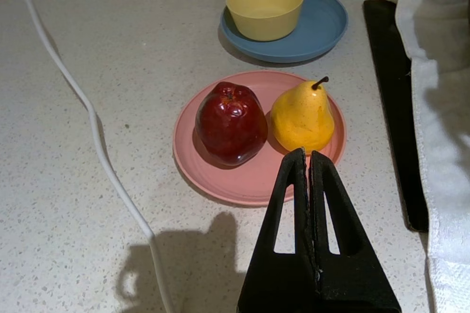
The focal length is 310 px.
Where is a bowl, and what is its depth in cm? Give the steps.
Position in the image: (267, 22)
Edge pixels: (233, 20), (297, 20)
Apparent size = 297 − 233 = 64 px
Physical size ≈ 9.4 cm
Depth = focal length × physical size ÷ apparent size = 310 × 9.4 ÷ 64 = 45.5 cm
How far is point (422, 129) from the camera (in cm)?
36.7
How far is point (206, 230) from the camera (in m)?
0.306
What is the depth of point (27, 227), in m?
0.311
